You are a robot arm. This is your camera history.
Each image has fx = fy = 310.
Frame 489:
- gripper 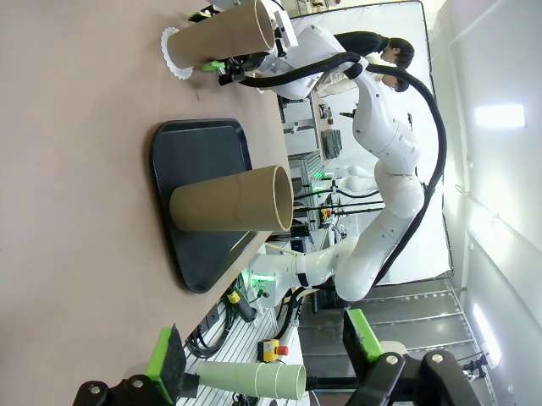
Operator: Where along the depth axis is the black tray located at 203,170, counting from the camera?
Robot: 51.6 centimeters
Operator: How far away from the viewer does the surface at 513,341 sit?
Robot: 259.8 centimeters
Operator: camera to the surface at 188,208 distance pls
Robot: 40.2 centimeters
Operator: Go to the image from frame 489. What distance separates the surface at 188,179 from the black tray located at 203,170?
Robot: 5.6 centimeters
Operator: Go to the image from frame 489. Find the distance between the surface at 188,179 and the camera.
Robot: 46.7 centimeters
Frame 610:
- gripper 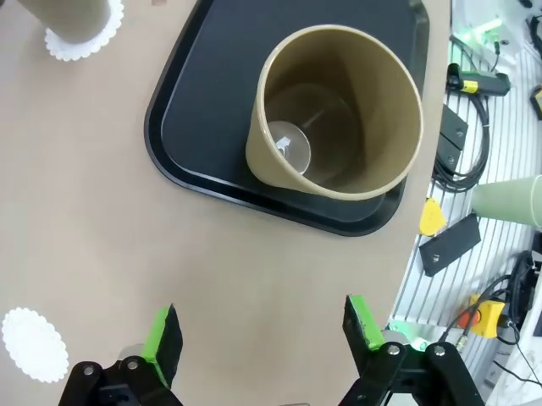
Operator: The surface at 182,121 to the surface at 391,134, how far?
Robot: 18.4 centimeters
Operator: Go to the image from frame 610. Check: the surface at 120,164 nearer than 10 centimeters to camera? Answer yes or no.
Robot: No
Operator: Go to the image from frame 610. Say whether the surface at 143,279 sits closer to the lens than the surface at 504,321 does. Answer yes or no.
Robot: Yes
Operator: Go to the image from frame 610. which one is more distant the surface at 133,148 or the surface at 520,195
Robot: The surface at 520,195
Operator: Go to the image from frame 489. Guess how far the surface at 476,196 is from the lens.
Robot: 364.4 centimeters
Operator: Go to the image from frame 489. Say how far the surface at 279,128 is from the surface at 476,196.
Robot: 391.5 centimeters
